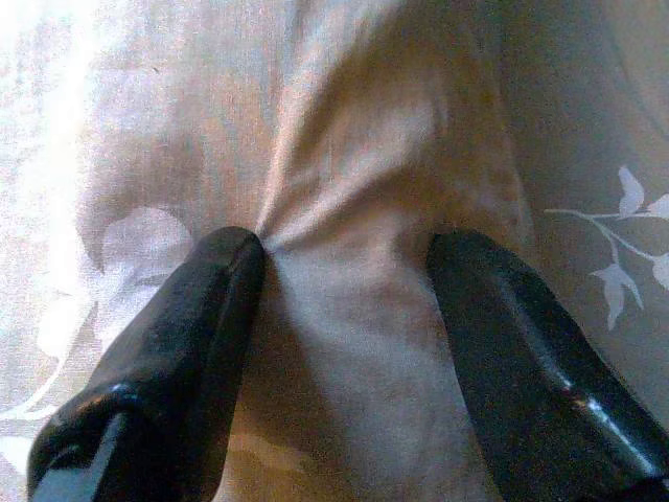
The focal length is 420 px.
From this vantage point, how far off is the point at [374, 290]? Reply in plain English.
That's 9.5 centimeters.
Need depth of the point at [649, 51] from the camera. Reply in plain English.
It's 20.8 centimeters away.
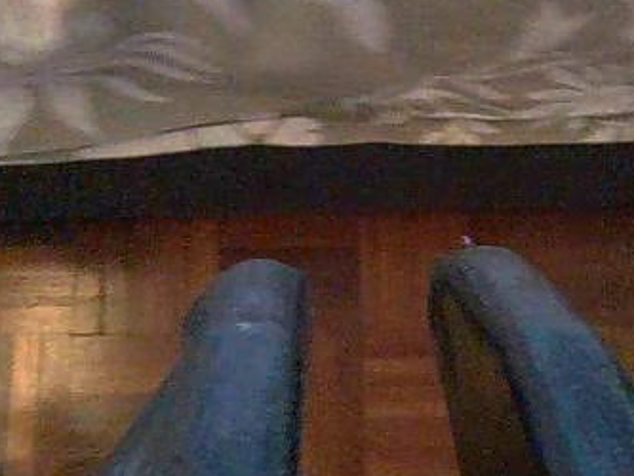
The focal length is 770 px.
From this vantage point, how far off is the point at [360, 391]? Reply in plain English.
That's 67.7 centimeters.
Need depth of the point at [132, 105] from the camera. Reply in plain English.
It's 44.9 centimeters away.
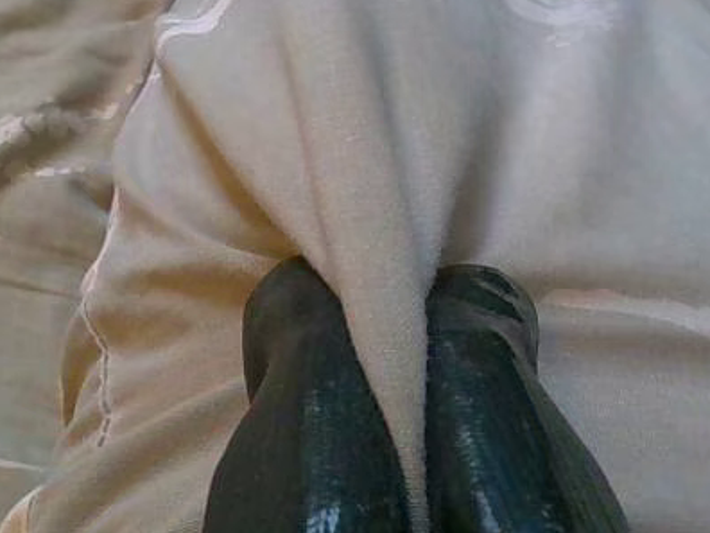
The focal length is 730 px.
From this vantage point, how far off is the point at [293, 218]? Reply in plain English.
That's 9.0 centimeters.
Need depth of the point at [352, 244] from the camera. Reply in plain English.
It's 7.9 centimeters away.
